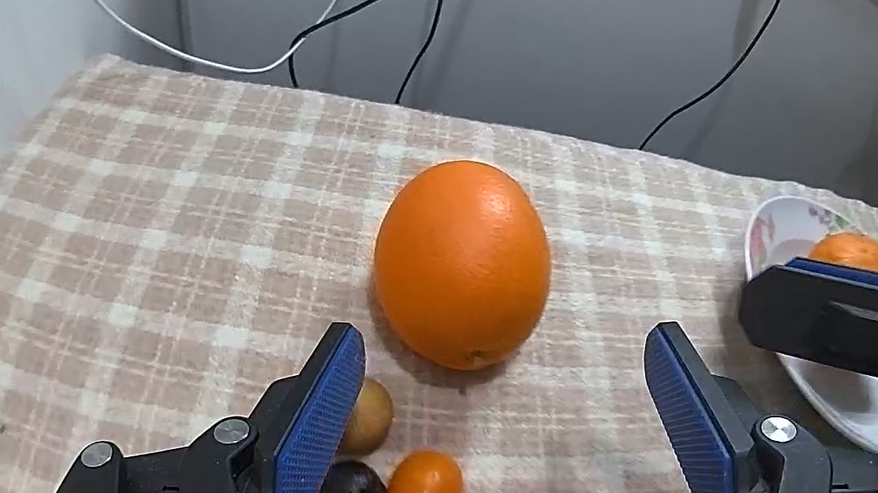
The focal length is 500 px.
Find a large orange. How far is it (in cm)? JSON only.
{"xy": [464, 263], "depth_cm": 15.4}
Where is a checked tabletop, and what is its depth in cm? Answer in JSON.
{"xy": [133, 213], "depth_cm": 17.8}
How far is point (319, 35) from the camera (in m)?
0.41
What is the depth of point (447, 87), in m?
0.46
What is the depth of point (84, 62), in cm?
22.5
